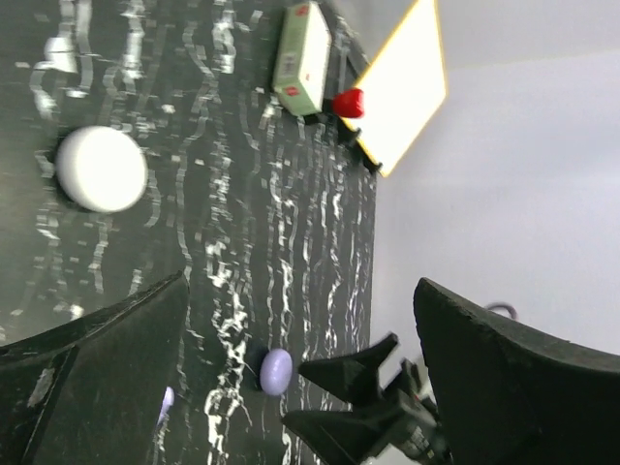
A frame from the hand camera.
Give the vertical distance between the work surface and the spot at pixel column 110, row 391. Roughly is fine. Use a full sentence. Measured up from the work surface, the spot at pixel column 110, row 391 is at 132 millimetres.
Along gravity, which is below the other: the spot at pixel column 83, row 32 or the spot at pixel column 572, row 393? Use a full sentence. The one that's lower is the spot at pixel column 83, row 32.
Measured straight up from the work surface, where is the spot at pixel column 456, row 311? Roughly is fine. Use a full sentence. The spot at pixel column 456, row 311 is 205 millimetres above the work surface.
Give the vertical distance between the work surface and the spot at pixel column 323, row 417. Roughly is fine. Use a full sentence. Relative to the work surface, the height of the spot at pixel column 323, row 417 is 83 millimetres.
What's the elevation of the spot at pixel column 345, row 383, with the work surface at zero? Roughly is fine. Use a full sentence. Relative to the work surface, the height of the spot at pixel column 345, row 383 is 71 millimetres.
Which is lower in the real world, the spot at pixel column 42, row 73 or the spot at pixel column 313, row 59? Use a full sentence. Of the spot at pixel column 42, row 73 and the spot at pixel column 313, row 59, the spot at pixel column 42, row 73 is lower.
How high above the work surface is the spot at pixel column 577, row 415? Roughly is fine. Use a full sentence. Measured up from the work surface, the spot at pixel column 577, row 415 is at 227 millimetres.
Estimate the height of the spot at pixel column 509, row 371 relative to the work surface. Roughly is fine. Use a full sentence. Measured up from the work surface, the spot at pixel column 509, row 371 is at 217 millimetres.
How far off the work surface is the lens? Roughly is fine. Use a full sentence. The camera is 210 millimetres above the work surface.
